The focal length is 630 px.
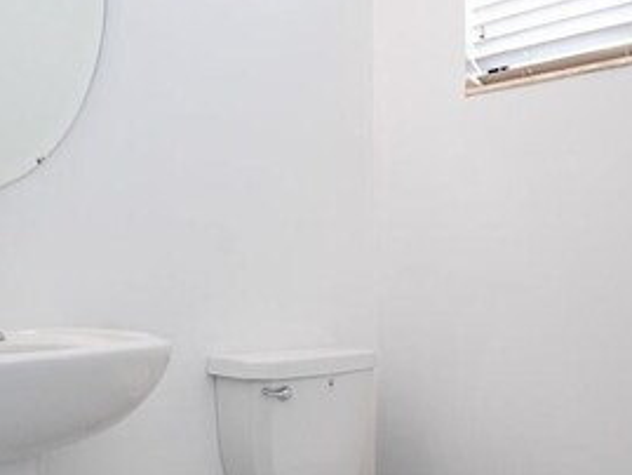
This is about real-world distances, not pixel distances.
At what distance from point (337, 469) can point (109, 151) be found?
0.83 m

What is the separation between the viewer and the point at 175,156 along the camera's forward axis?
1.41m

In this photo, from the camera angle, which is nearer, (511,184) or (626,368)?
(626,368)

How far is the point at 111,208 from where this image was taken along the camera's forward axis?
51.2 inches

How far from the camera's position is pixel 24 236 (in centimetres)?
119

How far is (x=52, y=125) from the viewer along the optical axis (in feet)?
4.08

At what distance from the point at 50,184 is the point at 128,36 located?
0.35 m

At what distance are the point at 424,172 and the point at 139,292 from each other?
827 mm

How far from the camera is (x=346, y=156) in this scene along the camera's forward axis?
179 cm

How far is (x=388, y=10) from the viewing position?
73.9 inches

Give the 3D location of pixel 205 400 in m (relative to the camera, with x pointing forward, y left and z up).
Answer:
(1.40, 0.23, -0.37)

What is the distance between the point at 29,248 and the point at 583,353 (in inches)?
45.6

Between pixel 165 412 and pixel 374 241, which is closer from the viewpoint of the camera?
pixel 165 412

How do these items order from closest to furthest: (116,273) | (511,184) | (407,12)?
(116,273)
(511,184)
(407,12)

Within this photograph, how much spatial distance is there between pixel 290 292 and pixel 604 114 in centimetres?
86

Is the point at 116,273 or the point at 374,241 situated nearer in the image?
the point at 116,273

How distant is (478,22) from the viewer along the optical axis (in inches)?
66.5

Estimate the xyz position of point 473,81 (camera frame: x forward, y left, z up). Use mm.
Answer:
(1666, -425, 403)

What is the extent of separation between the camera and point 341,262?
173 cm

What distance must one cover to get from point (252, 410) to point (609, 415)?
0.81 meters

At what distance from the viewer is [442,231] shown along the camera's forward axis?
1681mm

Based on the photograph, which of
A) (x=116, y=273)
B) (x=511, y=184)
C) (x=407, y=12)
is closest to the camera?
(x=116, y=273)

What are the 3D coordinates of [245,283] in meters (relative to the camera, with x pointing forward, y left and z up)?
(1.50, 0.15, -0.11)
